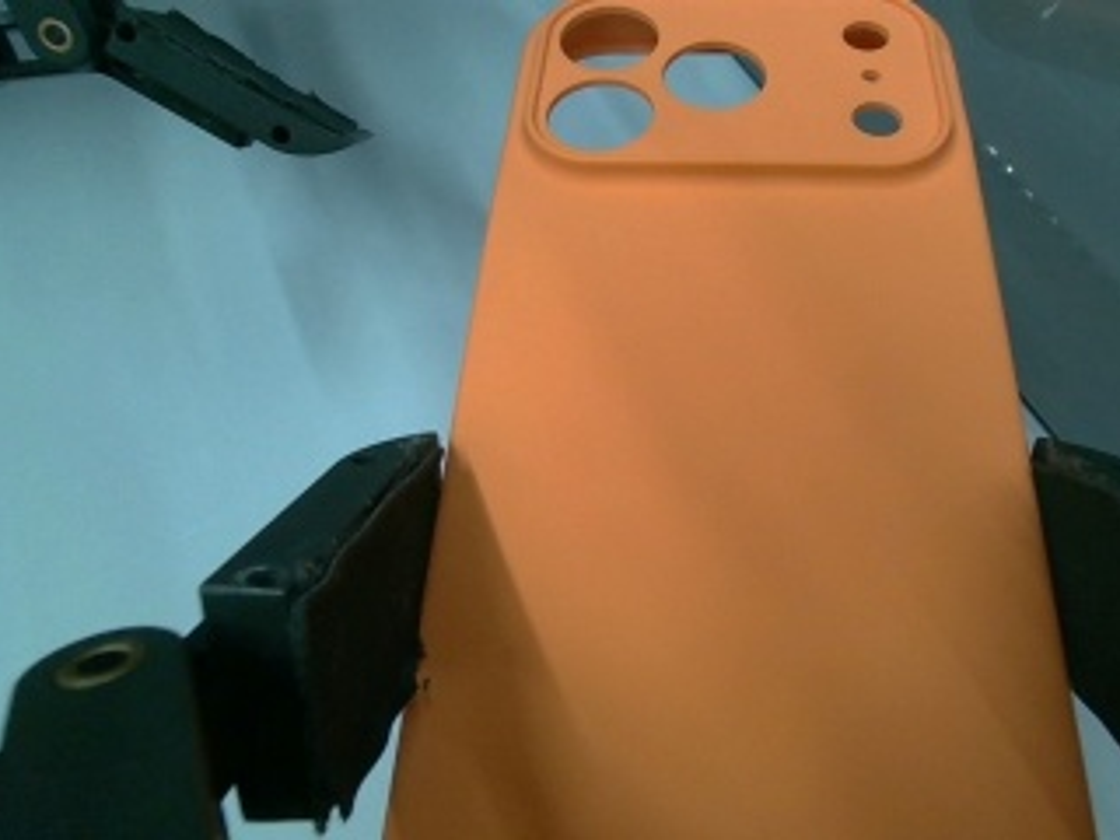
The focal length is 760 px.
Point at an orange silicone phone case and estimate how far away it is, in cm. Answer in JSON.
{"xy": [740, 621], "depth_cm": 7.4}
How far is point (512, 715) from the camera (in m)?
0.072
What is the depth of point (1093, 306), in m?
0.185
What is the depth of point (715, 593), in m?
0.076
